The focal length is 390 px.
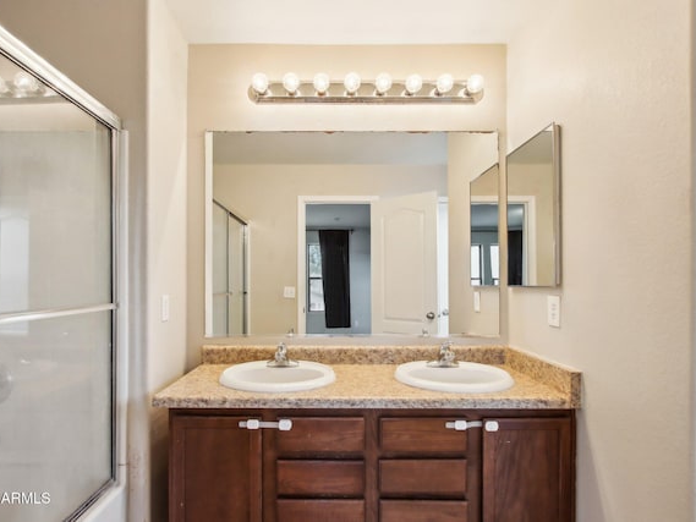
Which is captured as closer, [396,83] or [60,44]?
[60,44]

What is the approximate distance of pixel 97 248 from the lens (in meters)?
1.44

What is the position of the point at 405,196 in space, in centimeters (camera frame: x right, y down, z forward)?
(30, -33, 201)

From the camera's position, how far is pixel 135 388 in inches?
58.7

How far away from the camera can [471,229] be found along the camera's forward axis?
1961 mm

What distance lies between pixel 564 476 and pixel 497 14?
1883mm

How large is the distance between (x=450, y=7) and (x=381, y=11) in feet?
0.98

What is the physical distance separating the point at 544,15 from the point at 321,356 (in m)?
1.77

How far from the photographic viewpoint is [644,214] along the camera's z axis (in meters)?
1.05

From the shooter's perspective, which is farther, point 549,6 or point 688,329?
point 549,6

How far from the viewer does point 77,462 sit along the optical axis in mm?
1353

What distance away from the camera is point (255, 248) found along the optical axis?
2013mm

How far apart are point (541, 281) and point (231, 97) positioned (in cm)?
166

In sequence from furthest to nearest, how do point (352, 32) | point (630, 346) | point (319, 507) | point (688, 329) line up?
point (352, 32) → point (319, 507) → point (630, 346) → point (688, 329)

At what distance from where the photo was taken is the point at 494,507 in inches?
54.4

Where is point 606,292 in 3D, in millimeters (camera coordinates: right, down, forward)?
(802, 99, 1206)

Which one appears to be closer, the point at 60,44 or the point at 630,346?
the point at 630,346

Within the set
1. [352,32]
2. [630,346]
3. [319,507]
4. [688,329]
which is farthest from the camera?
[352,32]

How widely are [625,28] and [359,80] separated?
1072mm

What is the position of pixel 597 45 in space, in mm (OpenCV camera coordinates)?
(804, -693, 1251)

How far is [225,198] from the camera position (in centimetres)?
198

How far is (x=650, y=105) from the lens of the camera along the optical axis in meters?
1.03

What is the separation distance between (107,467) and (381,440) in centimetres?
101
